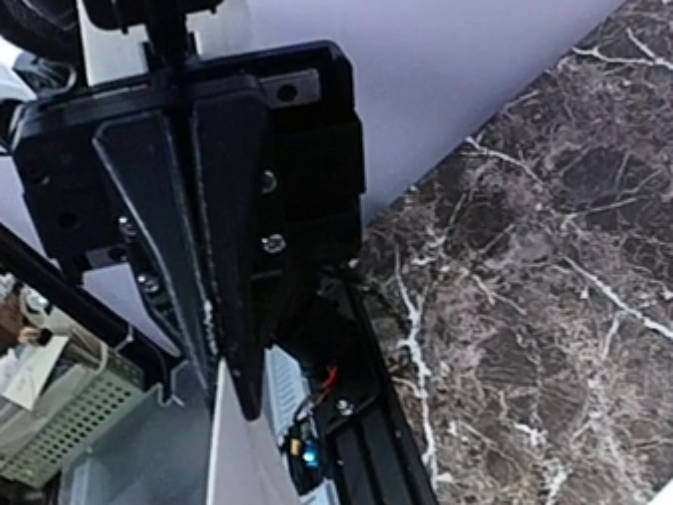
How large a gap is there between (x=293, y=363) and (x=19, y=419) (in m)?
0.43

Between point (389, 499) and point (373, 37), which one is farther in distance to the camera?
point (373, 37)

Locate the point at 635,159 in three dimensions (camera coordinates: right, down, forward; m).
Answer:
(0.257, -0.079, 0.548)

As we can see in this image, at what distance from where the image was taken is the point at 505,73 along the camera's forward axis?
77.1 centimetres

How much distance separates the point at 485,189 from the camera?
67.3 cm

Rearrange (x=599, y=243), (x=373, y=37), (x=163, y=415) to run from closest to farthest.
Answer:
(x=599, y=243) < (x=373, y=37) < (x=163, y=415)

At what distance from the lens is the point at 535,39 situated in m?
0.76

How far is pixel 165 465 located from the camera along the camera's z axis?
740 millimetres

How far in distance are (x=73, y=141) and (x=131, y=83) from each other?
27mm

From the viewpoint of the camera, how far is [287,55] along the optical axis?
0.20m

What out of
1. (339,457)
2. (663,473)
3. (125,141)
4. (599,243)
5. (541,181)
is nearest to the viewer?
(125,141)

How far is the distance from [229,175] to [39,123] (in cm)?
5.9

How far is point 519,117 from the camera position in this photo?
713 mm

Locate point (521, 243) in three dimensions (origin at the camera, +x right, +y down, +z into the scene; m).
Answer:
(0.162, -0.008, 0.586)

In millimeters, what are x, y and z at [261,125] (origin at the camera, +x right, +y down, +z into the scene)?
(-19, -32, 171)

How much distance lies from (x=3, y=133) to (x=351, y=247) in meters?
0.40

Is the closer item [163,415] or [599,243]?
[599,243]

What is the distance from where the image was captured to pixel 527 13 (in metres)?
0.74

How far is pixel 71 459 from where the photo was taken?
91.4cm

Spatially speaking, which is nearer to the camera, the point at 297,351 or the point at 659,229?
the point at 659,229

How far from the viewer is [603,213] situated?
0.54 m

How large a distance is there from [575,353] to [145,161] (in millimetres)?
389

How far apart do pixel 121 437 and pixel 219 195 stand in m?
0.79
